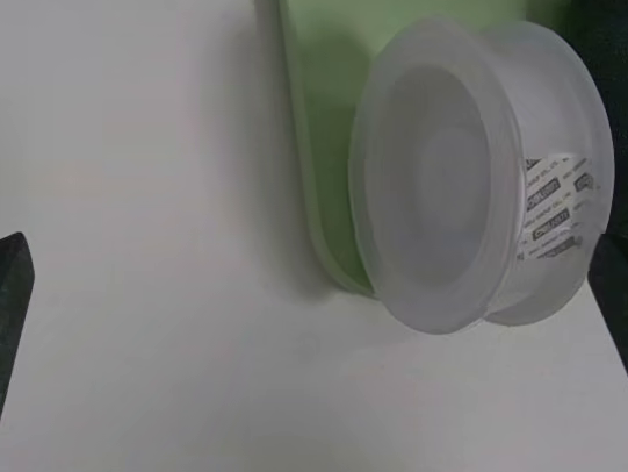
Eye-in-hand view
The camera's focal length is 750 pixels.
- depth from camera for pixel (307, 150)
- 29.5 cm.
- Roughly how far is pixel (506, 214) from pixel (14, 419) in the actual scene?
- 17.8 cm.
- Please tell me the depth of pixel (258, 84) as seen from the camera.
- 30.0 cm.
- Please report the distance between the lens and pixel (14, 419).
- 25.3 cm.
